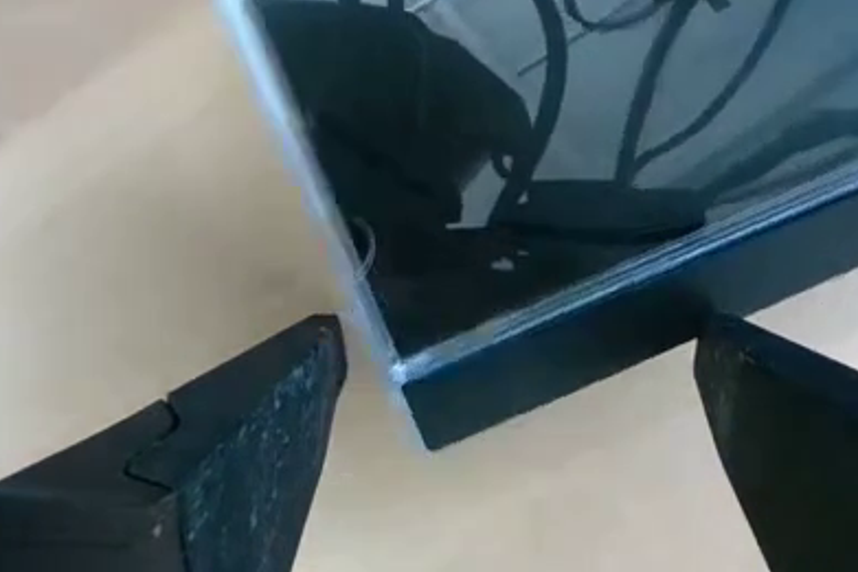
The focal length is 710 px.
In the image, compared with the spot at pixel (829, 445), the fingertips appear higher.
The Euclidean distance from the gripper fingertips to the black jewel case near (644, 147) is 3.7 centimetres.
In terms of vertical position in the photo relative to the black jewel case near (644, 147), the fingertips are further down.
